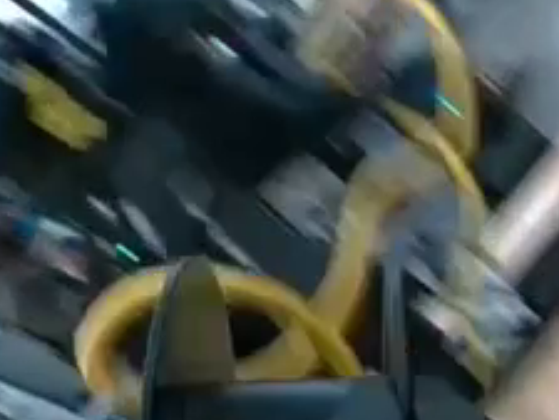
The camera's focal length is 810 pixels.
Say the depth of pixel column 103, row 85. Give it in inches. about 16.0 in
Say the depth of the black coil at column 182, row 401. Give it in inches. about 4.7 in
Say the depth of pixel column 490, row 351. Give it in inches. about 22.8 in
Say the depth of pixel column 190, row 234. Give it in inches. about 15.0 in
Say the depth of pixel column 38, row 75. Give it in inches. about 15.7 in
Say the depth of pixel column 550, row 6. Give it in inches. about 136.7 in
